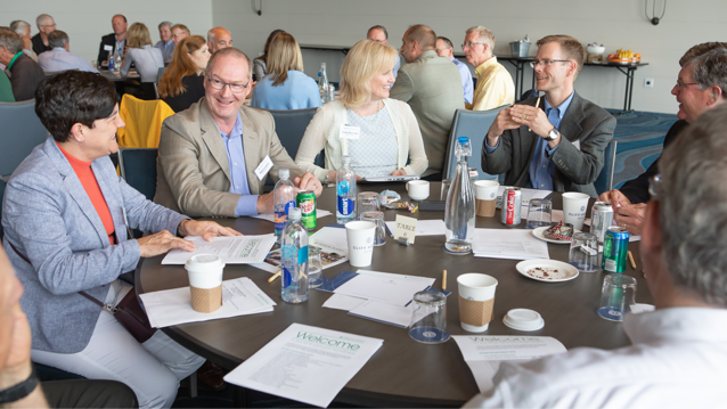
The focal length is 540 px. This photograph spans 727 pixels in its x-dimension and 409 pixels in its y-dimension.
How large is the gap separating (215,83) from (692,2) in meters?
8.92

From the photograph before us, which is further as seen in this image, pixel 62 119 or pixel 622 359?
pixel 62 119

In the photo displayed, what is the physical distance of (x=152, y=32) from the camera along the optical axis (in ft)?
40.4

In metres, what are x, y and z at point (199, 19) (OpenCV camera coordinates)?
(-4.04, -4.56, 13.37)

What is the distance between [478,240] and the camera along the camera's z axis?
5.95 feet

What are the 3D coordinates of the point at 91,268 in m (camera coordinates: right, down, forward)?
(-0.81, 0.19, 1.61)

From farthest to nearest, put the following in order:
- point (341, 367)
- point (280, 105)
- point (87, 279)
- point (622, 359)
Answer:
point (280, 105) → point (87, 279) → point (341, 367) → point (622, 359)

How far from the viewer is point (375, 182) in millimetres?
2617

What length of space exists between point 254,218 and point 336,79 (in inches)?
419

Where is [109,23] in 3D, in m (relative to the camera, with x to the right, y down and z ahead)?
(-5.54, -3.96, 11.82)

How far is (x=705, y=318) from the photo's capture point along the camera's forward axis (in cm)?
64

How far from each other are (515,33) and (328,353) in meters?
9.91

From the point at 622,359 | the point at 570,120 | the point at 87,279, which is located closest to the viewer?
the point at 622,359

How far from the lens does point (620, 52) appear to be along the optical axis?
9000mm

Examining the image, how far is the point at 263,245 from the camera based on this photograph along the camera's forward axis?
176cm

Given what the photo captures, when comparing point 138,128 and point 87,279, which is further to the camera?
point 138,128

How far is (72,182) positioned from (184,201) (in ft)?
1.79

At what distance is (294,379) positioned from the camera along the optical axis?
3.44 ft

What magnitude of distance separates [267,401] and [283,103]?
8.98 ft

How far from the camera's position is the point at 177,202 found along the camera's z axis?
2.35 metres

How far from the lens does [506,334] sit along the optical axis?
1220mm

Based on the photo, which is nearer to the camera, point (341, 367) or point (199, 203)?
point (341, 367)

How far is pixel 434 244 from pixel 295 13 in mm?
11886
